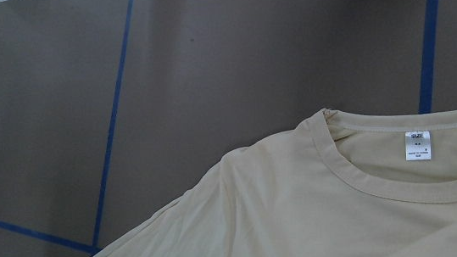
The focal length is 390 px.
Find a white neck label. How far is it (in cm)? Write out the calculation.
Pixel: (418, 144)
Edges: (418, 131), (418, 159)
Size in pixels = 159 − 131 = 28 px
Actual size ≈ 2.6 cm
Depth = focal length × actual size / size in pixels = 390 × 2.6 / 28 = 36.2 cm
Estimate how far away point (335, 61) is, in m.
0.399
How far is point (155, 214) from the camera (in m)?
0.485
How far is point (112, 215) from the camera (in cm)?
52.2
